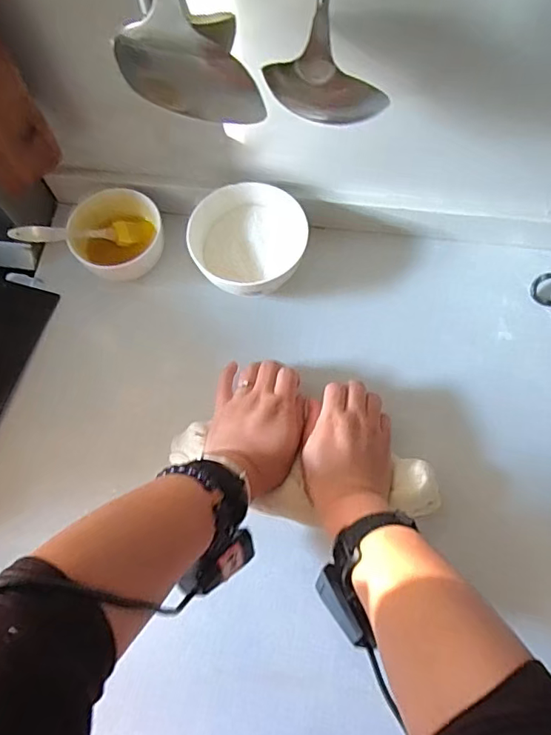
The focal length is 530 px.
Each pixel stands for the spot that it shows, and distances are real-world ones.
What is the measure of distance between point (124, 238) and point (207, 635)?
1.441ft

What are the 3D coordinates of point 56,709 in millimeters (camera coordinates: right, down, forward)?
(-104, 163, 251)

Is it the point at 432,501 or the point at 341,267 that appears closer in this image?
the point at 432,501

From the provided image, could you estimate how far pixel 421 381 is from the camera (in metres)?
0.582

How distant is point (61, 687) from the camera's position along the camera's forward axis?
256mm

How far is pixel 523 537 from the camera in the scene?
0.533 meters

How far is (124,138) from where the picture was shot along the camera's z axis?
59.5cm

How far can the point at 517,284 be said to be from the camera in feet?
2.015

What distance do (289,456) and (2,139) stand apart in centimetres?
39.4

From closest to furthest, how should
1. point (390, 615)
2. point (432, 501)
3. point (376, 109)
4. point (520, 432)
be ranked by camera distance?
point (390, 615), point (376, 109), point (432, 501), point (520, 432)

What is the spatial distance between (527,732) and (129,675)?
352 millimetres

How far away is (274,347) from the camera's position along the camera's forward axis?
644 mm

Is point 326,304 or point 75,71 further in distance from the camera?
point 326,304

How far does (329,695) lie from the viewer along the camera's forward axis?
18.99 inches

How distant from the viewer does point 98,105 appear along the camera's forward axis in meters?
0.555

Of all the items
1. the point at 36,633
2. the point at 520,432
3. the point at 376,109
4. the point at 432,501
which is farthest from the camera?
the point at 520,432

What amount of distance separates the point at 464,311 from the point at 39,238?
0.486 metres

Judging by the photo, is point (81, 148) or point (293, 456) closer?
point (293, 456)

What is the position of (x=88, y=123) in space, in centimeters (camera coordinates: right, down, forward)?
(-20.0, -26.1, 56.3)

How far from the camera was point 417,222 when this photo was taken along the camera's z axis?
0.631 meters

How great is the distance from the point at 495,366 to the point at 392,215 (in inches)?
8.43

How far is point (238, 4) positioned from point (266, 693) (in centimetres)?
58.8

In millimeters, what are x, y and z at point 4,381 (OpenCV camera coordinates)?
(-303, 15, 587)
